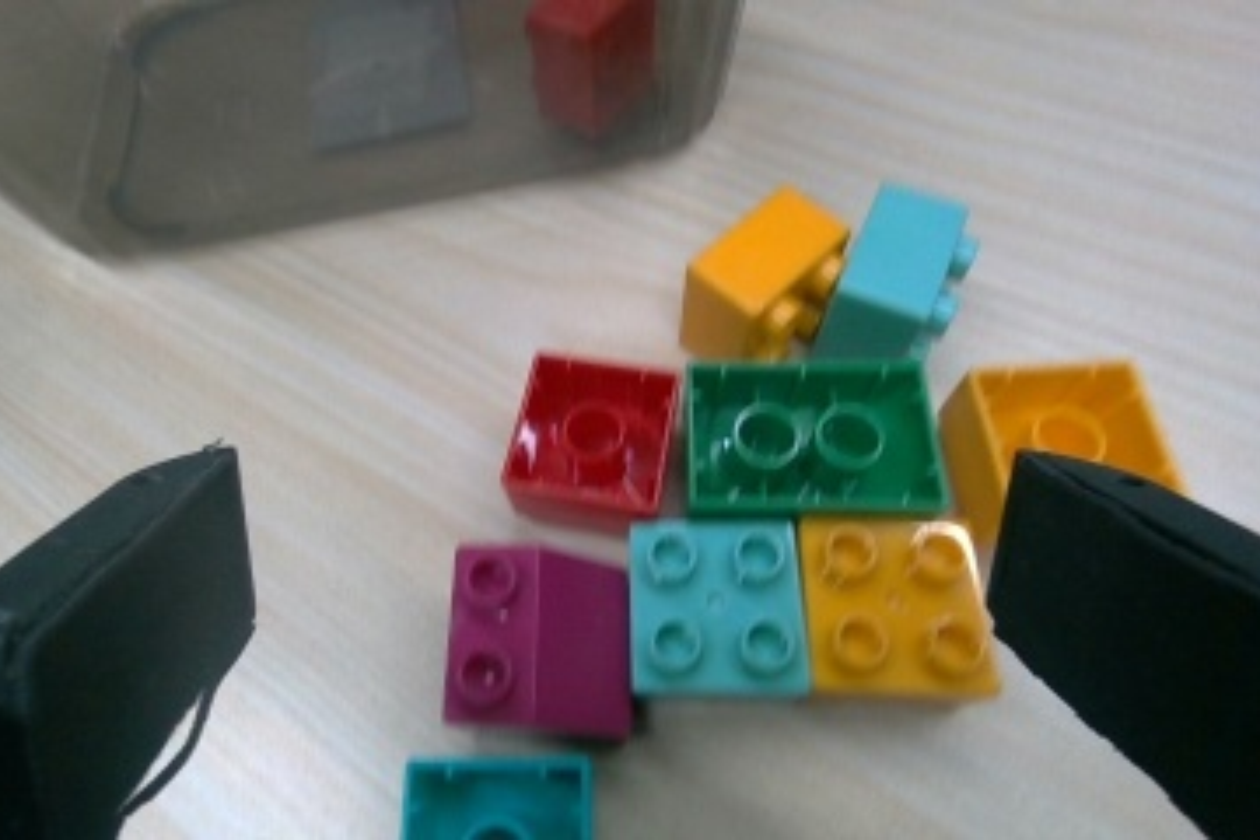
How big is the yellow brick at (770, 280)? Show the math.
True size ≈ 4.3 cm
Endpoints: (695, 356), (834, 217)
Size in the image = √((834 - 695)² + (356 - 217)²) = 197 px
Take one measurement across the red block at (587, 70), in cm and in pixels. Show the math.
True size ≈ 3.0 cm
Endpoints: (533, 70), (652, 70)
Size in the image = 652 - 533 = 119 px
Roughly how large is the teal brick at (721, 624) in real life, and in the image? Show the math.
True size ≈ 3.1 cm
Endpoints: (721, 523), (721, 694)
Size in the image = 694 - 523 = 171 px
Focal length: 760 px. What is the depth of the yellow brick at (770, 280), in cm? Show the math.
Distance = focal length · true size / size in the image = 760 · 4.3 / 197 = 16.6 cm
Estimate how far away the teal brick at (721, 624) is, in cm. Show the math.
Distance = focal length · true size / size in the image = 760 · 3.1 / 171 = 13.8 cm
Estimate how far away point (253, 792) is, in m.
0.15
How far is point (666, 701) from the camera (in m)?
0.15
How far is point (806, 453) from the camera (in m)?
0.16
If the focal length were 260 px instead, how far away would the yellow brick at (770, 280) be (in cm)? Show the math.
Distance = focal length · true size / size in the image = 260 · 4.3 / 197 = 5.7 cm
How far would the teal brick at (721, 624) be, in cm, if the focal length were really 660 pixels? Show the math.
Distance = focal length · true size / size in the image = 660 · 3.1 / 171 = 12.0 cm
